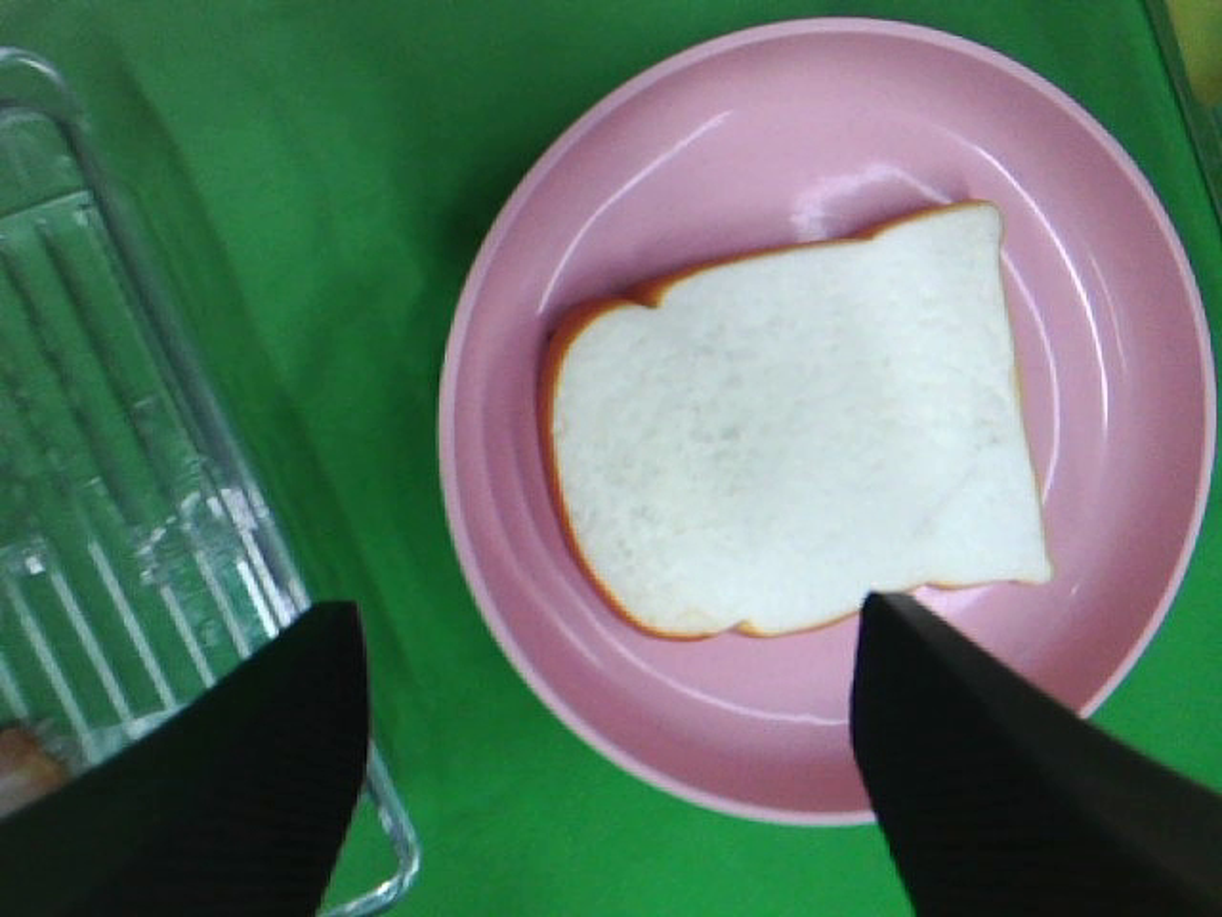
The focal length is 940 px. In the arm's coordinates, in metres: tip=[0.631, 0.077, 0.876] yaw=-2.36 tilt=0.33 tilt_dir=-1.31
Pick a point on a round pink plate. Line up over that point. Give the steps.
Round pink plate: at (816, 128)
Spot straight below the gripper: (515, 500)
Error right in the image ≈ 0.080 m
Error up in the image ≈ 0.099 m
Image right, in the arm's axes = (cos(yaw), sin(yaw)) = (cos(-2.36), sin(-2.36)) = (-0.710, -0.704)
Image up, in the arm's axes = (-sin(yaw), cos(yaw)) = (0.704, -0.710)
Move = error right × image right + error up × image up = 0.080 × (-0.710, -0.704) + 0.099 × (0.704, -0.710) = (0.013, -0.127) m
Target = tip + move = (0.631, 0.077) + (0.013, -0.127) = (0.644, -0.050) m
Length of the move = √(0.013² + (-0.127)²) = 0.128 m
Lined up to begin with (within 0.02 m)? 0.128 ≥ 0.02, so no
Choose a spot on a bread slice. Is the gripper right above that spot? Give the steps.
Bread slice: at (783, 428)
Spot straight below the gripper: (515, 500)
Error right in the image ≈ 0.068 m
Error up in the image ≈ 0.020 m
Image right, in the arm's axes = (cos(yaw), sin(yaw)) = (cos(-2.36), sin(-2.36)) = (-0.710, -0.704)
Image up, in the arm's axes = (-sin(yaw), cos(yaw)) = (0.704, -0.710)
Move = error right × image right + error up × image up = 0.068 × (-0.710, -0.704) + 0.020 × (0.704, -0.710) = (-0.034, -0.062) m
Target = tip + move = (0.631, 0.077) + (-0.034, -0.062) = (0.597, 0.015) m
Length of the move = √((-0.034)² + (-0.062)²) = 0.071 m
Lined up (within 0.02 m)? 0.071 ≥ 0.02, so no
